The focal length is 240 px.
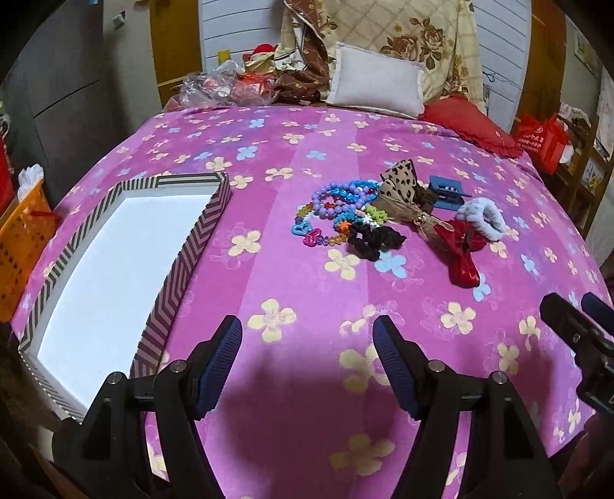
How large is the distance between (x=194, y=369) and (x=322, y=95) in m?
1.00

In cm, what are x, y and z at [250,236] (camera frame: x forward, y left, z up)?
(26.2, 6.4, 2.4)

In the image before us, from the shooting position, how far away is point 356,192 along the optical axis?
296 mm

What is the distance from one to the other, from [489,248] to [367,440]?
0.29 meters

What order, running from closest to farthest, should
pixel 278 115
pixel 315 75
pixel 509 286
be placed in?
1. pixel 509 286
2. pixel 278 115
3. pixel 315 75

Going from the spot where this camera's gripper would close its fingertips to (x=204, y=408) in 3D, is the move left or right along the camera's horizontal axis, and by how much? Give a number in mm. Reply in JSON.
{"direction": "left", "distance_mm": 35}

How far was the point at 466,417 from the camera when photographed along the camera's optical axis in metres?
0.13

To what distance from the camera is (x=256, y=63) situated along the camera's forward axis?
764mm

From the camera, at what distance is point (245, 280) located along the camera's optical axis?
0.22m

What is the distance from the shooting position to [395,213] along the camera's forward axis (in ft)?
0.89

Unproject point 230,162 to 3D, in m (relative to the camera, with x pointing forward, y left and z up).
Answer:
(0.379, 0.137, 0.168)

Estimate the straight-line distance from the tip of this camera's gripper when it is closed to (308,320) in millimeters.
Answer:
70

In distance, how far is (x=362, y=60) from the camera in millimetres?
728

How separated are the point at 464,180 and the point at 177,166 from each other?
56.5 cm

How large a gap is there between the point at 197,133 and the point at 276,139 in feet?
0.76

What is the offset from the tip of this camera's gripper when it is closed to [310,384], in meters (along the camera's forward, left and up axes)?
(0.032, -0.003, -0.063)

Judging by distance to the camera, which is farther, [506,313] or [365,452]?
[506,313]

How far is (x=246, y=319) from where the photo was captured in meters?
0.20

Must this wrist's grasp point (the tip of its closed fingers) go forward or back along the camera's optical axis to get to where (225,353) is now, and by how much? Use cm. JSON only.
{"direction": "back", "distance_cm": 4.1}

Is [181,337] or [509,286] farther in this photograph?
[509,286]

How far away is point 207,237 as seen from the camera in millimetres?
253

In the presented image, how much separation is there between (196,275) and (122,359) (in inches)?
4.71

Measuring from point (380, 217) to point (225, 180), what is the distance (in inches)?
7.86

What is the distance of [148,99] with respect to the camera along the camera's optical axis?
3.265ft

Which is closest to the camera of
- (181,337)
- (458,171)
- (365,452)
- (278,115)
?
(365,452)

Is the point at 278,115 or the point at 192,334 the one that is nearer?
the point at 192,334

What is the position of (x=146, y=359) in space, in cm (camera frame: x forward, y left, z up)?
(14.4, 12.9, -8.2)
